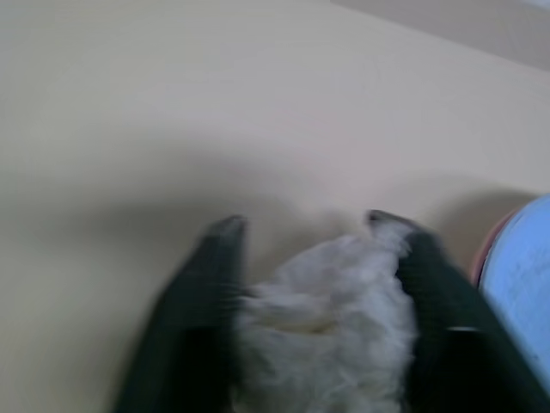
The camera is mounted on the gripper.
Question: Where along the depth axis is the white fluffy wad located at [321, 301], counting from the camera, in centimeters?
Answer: Around 6.8 centimeters.

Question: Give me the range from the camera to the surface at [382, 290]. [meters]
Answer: 0.066 meters.

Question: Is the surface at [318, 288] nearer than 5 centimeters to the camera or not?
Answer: No

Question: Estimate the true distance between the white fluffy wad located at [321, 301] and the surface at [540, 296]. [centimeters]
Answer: Close to 11.8 centimeters.

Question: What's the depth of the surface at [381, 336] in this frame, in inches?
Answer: Close to 2.4 inches.

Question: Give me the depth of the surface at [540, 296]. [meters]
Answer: Looks like 0.133 meters.

